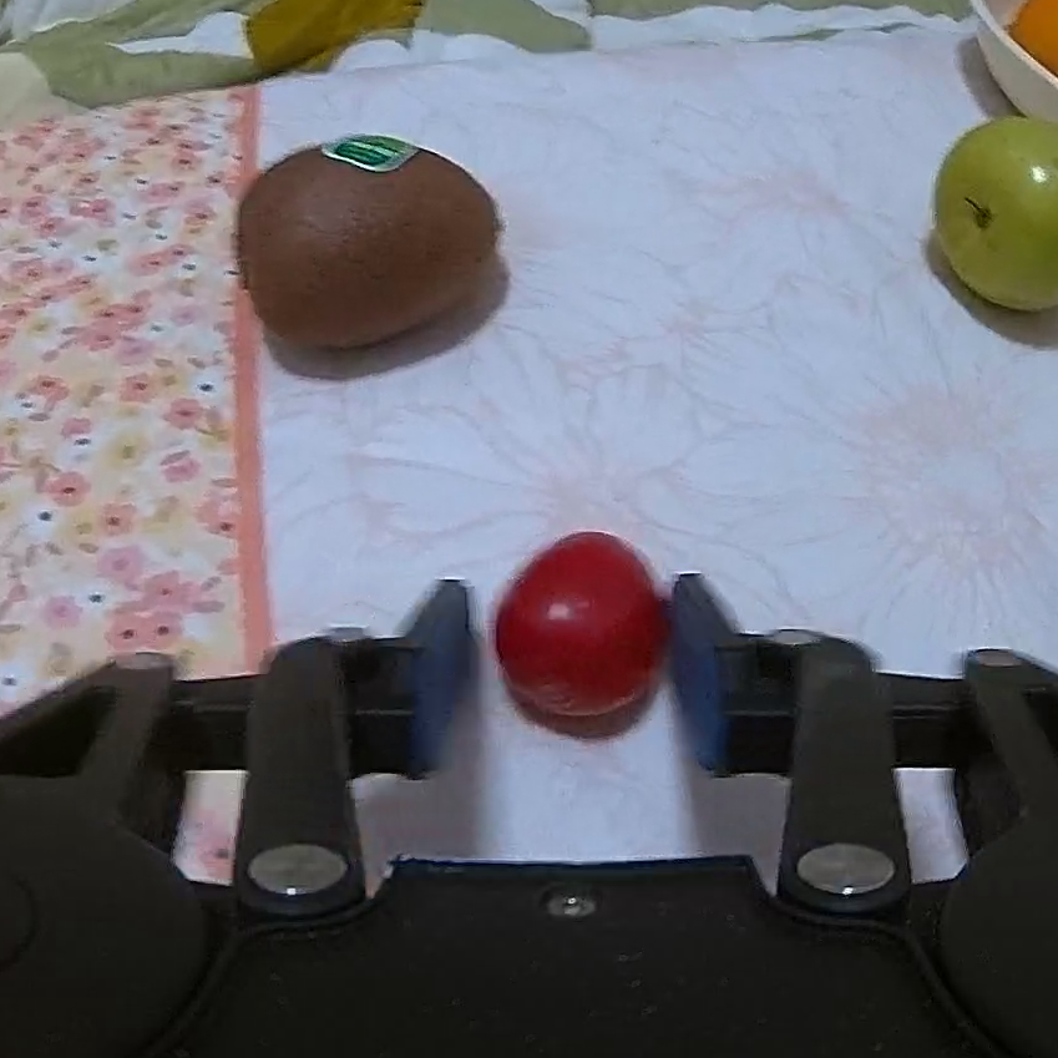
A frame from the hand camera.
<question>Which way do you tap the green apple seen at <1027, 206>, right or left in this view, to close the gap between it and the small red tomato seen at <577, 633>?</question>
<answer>Left</answer>
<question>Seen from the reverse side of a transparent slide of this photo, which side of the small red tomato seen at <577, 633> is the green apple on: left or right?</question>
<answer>Left</answer>
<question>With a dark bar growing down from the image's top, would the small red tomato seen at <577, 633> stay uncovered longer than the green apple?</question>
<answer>Yes</answer>
